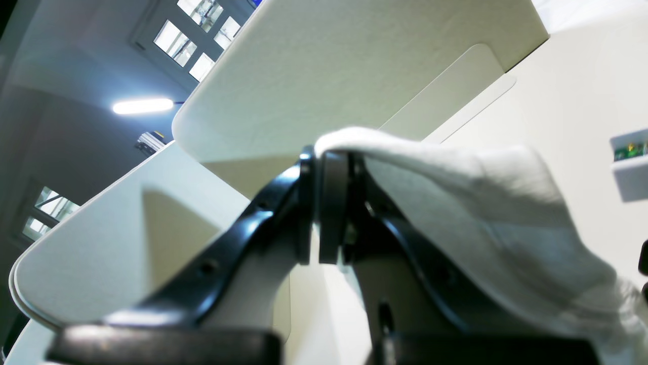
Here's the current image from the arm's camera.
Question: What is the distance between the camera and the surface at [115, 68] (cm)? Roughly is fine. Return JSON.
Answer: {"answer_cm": 220}

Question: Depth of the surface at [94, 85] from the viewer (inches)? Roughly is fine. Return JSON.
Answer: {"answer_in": 88}

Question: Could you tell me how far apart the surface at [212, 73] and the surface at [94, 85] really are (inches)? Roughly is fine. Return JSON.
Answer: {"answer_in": 97}

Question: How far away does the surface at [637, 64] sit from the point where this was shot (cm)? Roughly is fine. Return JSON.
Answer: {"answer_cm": 36}

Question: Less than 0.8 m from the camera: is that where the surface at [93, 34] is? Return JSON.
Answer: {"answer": false}

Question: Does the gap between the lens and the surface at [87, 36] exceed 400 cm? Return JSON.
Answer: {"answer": false}

